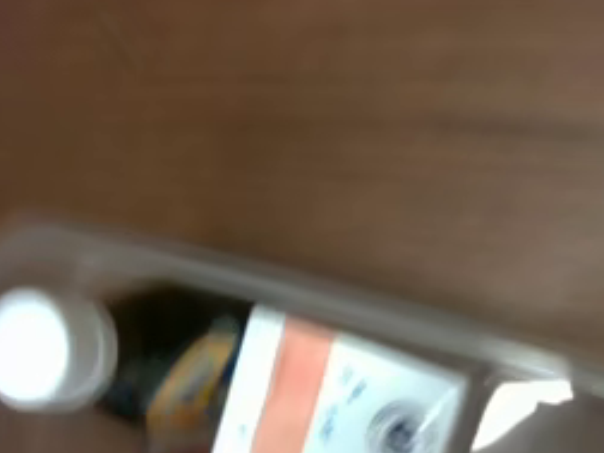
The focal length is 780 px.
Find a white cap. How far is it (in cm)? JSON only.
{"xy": [46, 334], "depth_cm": 20.2}
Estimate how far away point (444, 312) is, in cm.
29.2
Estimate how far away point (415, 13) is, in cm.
29.6
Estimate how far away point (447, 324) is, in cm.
29.2
